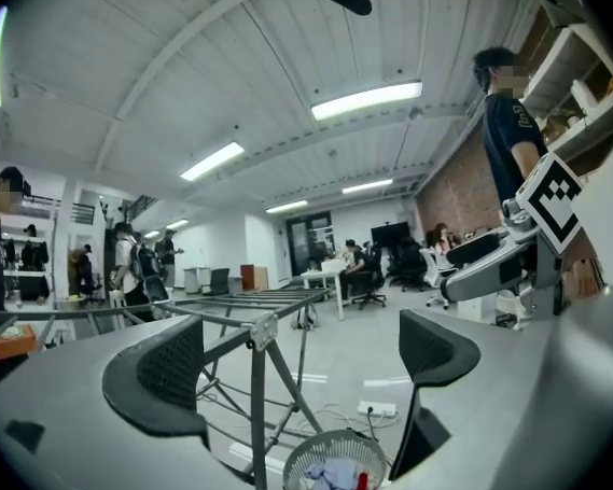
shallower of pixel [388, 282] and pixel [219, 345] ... pixel [219, 345]
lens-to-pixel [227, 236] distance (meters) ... 4.3
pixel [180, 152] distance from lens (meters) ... 2.0
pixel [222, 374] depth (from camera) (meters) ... 1.2
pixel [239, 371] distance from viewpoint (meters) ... 1.3
